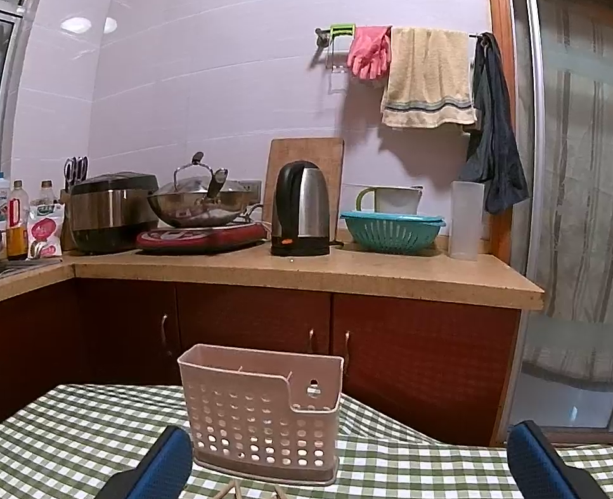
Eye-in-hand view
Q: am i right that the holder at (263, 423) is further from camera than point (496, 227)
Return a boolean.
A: False
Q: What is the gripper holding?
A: Nothing
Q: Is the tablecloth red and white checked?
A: No, the tablecloth is green and white checked.
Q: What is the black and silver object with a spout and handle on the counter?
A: An electric kettle
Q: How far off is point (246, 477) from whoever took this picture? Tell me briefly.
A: Estimated at 16 inches.
